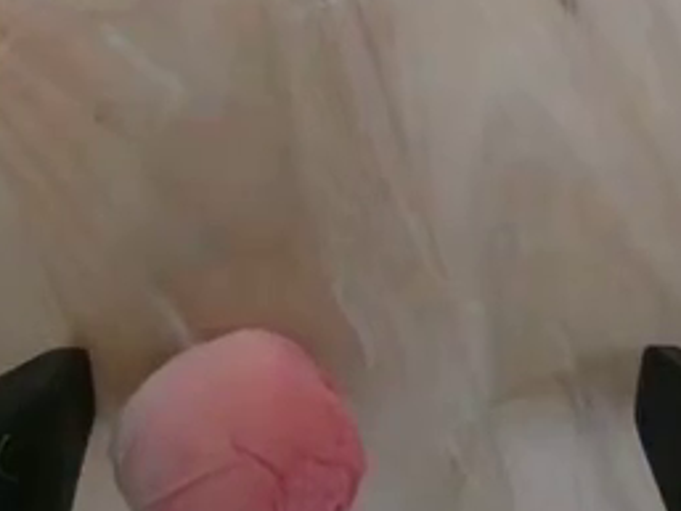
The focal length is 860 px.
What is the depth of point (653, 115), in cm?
9.9
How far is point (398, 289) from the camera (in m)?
0.103
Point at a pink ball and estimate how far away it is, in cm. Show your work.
Pixel: (239, 459)
Edges: (131, 503), (353, 422)
Size in the image = √((353 - 131)² + (503 - 422)²) = 236 px
Real size ≈ 2.5 cm
Distance from the camera = focal length × real size / size in the image = 860 × 2.5 / 236 = 9.1 cm
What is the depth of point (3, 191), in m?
0.099
